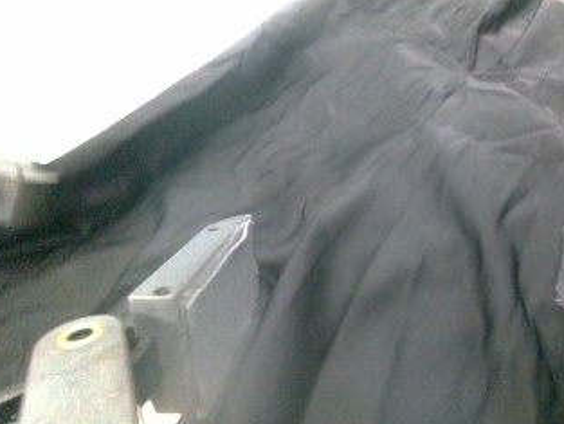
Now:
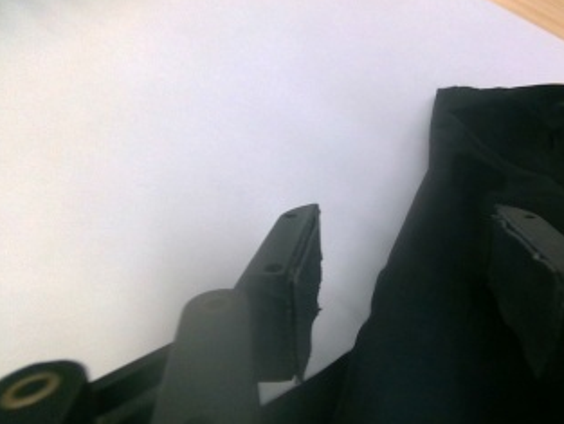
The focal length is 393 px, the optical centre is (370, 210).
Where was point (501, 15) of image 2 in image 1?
out of view
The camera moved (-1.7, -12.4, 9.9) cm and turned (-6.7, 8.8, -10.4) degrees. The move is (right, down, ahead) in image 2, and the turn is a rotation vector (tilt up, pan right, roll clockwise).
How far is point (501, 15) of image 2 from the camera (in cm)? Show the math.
Same point in image 1: out of view, so can't triangulate
Depth ≈ 21.5 cm
